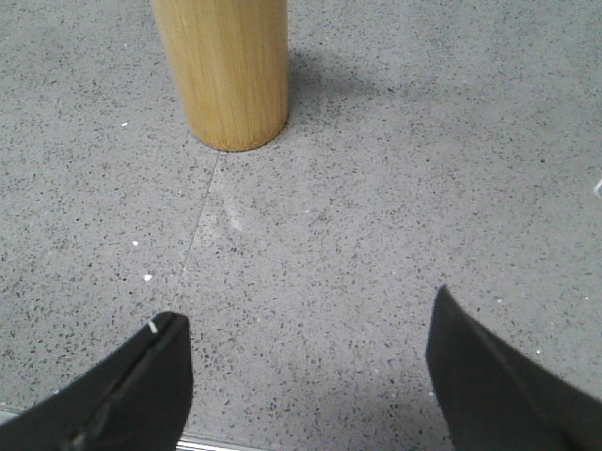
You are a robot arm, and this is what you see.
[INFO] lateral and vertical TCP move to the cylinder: 4 cm to the left and 7 cm up
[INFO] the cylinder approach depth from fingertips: 18 cm
